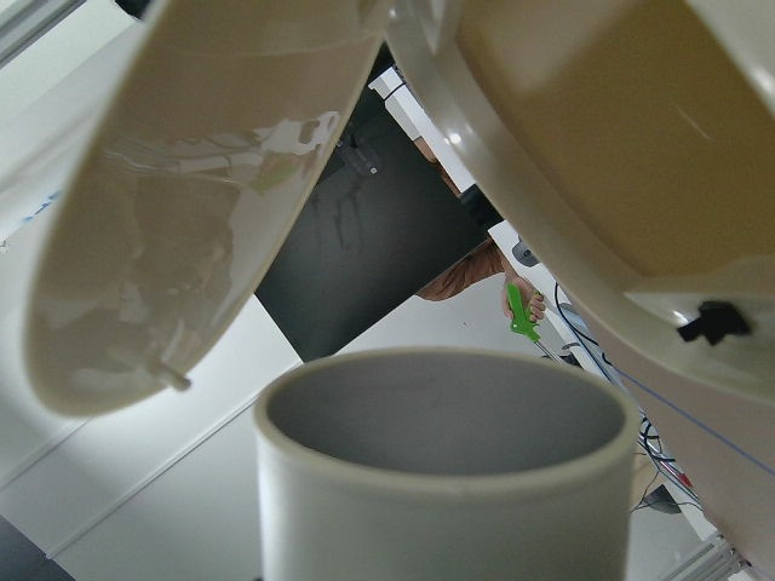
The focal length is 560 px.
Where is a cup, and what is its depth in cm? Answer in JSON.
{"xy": [415, 465], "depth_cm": 15.5}
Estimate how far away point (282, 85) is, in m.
0.124
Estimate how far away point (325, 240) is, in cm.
80.2
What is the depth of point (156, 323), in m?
0.116
